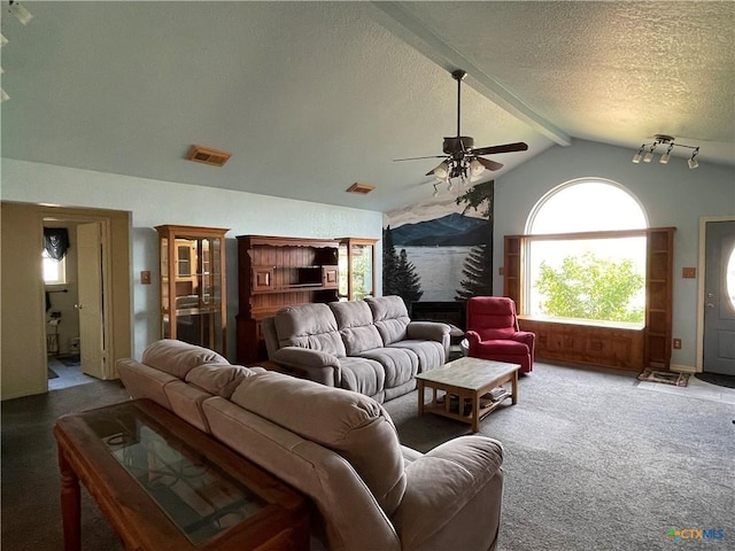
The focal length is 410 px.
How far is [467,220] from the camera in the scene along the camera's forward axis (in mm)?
7223

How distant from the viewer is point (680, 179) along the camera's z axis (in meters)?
5.32

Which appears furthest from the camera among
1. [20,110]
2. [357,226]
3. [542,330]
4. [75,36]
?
[357,226]

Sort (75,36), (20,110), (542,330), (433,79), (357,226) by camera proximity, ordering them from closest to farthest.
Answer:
(75,36) → (20,110) → (433,79) → (542,330) → (357,226)

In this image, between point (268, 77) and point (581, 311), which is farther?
point (581, 311)

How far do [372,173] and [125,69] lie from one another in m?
3.44

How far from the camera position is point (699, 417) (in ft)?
12.4

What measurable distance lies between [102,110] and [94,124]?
0.22m

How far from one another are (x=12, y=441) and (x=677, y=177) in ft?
25.1

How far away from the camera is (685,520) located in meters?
2.29

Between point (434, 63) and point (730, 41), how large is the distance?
2190mm

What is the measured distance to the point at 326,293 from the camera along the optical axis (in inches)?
250

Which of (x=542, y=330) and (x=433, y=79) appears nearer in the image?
(x=433, y=79)

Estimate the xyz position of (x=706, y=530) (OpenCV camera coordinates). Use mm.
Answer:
(1826, 1375, 2205)

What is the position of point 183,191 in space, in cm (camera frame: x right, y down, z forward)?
(-217, -99, 482)

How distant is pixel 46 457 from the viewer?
3.05 meters

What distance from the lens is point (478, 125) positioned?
199 inches

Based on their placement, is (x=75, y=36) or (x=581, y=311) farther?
(x=581, y=311)

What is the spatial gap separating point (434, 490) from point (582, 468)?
73.8 inches

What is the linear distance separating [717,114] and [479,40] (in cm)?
189

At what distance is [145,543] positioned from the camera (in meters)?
1.11

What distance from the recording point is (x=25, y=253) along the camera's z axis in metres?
4.46

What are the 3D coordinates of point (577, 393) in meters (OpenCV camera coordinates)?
(2.29, 1.29, 4.48)
